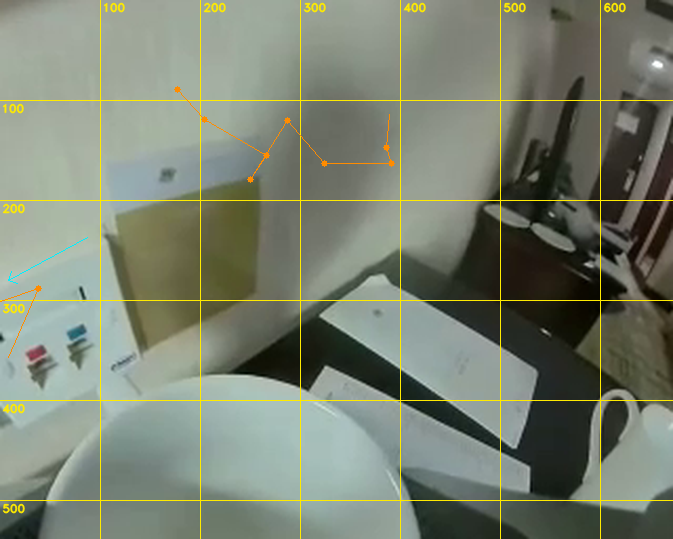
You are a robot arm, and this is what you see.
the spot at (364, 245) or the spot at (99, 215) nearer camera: the spot at (99, 215)
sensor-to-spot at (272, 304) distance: 27 centimeters
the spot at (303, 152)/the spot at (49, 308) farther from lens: the spot at (303, 152)
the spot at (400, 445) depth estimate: 22 centimeters
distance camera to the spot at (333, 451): 9 centimeters
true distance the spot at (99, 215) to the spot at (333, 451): 14 centimeters
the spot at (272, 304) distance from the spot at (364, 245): 16 centimeters
